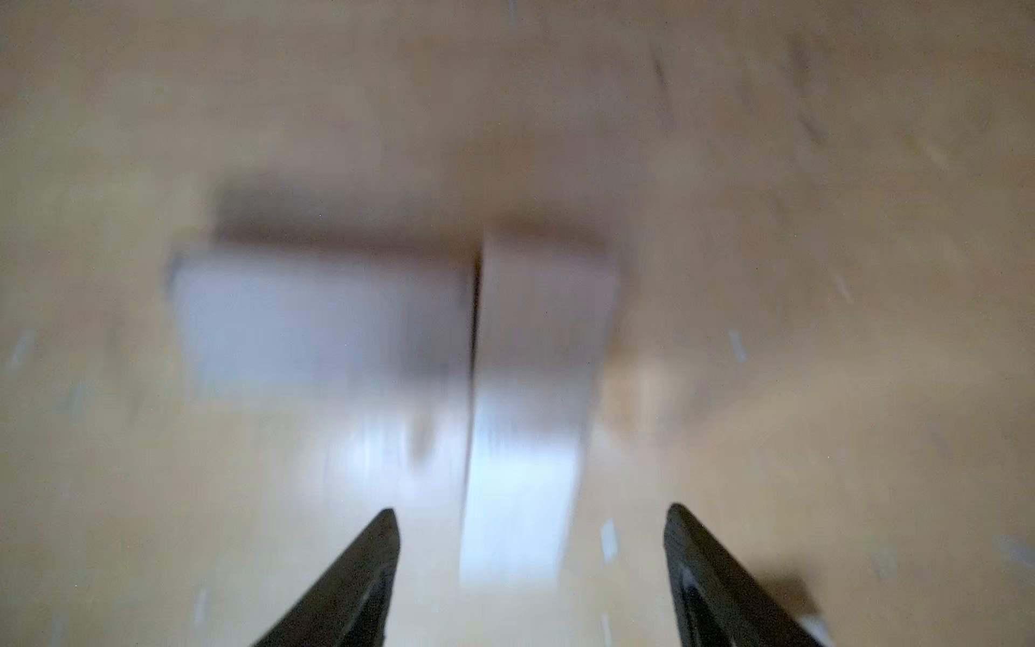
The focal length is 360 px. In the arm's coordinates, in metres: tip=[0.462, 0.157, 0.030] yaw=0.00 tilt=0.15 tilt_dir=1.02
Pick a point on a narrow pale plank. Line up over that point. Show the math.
Narrow pale plank: pixel (531, 392)
Where the gripper would land: (523, 511)
Error right in the image ≈ 0.001 m
Error up in the image ≈ 0.035 m
Image right, in the arm's axes = (cos(yaw), sin(yaw)) = (cos(0.00), sin(0.00)) = (1.000, 0.000)
Image up, in the arm's axes = (-sin(yaw), cos(yaw)) = (0.000, 1.000)
Move = error right · image right + error up · image up = 0.001 · (1.000, 0.000) + 0.035 · (0.000, 1.000) = (0.001, 0.035) m
Target = tip + move = (0.462, 0.157) + (0.001, 0.035) = (0.463, 0.192) m
Length of the move = √(0.001² + 0.035²) = 0.035 m
Lined up before moving (within 0.02 m)? 0.035 ≥ 0.02, so no
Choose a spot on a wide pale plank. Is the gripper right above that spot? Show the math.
Wide pale plank: pixel (324, 318)
Where the gripper would land: (523, 511)
Error right in the image ≈ -0.043 m
Error up in the image ≈ 0.054 m
Image right, in the arm's axes = (cos(yaw), sin(yaw)) = (cos(0.00), sin(0.00)) = (1.000, 0.000)
Image up, in the arm's axes = (-sin(yaw), cos(yaw)) = (0.000, 1.000)
Move = error right · image right + error up · image up = -0.043 · (1.000, 0.000) + 0.054 · (0.000, 1.000) = (-0.043, 0.054) m
Target = tip + move = (0.462, 0.157) + (-0.043, 0.054) = (0.419, 0.211) m
Length of the move = √((-0.043)² + 0.054²) = 0.069 m
Lined up (within 0.02 m)? 0.069 ≥ 0.02, so no
